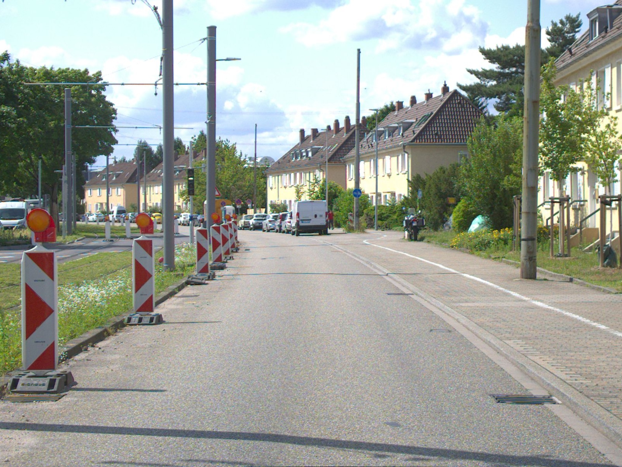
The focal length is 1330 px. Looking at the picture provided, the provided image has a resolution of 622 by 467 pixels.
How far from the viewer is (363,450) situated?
820 cm

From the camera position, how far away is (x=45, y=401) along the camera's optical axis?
10.8 meters

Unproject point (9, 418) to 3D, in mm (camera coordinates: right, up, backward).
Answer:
(-2159, -1320, -9595)

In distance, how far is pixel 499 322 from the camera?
1713cm

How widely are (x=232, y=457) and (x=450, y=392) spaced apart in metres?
3.37

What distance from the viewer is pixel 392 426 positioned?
9.14 m

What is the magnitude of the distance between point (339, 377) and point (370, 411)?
196 centimetres

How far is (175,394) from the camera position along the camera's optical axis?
35.4 ft

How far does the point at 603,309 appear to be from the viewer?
18.9 metres

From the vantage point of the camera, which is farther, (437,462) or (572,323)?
(572,323)

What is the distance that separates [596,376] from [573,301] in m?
9.37

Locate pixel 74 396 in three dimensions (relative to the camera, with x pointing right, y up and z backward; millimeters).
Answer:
(-1916, -1309, -10820)

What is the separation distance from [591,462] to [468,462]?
2.44ft

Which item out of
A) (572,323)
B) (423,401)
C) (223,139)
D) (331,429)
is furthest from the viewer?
(223,139)

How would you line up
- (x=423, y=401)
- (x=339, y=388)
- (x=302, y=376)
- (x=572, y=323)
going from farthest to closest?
(x=572, y=323) → (x=302, y=376) → (x=339, y=388) → (x=423, y=401)

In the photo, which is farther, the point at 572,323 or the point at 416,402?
the point at 572,323

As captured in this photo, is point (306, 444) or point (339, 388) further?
point (339, 388)

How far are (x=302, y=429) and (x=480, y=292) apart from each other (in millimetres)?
14815

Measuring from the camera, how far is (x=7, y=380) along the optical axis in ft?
36.8

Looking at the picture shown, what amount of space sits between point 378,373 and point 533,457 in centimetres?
416

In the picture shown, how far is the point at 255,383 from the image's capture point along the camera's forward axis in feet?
36.6

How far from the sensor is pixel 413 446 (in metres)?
8.41

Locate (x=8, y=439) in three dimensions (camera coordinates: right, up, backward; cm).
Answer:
(-198, -134, -875)
